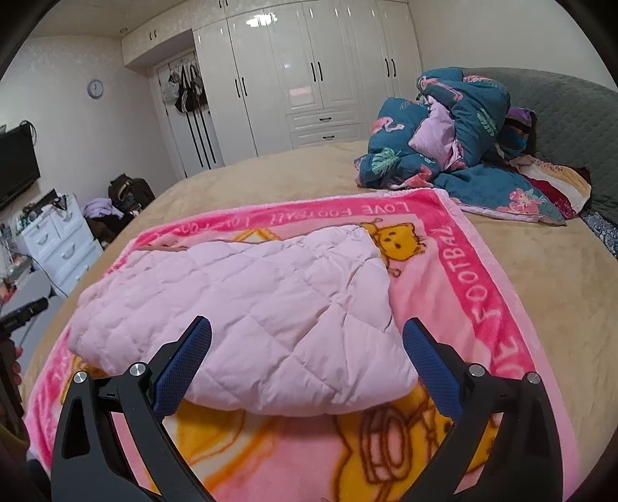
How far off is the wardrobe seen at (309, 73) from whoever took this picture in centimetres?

190.8

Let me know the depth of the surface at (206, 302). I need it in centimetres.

27.2

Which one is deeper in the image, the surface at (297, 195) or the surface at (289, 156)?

surface at (289, 156)

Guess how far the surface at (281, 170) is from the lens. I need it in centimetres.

115.3

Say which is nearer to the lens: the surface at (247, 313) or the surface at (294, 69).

surface at (247, 313)

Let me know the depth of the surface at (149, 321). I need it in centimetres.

25.2

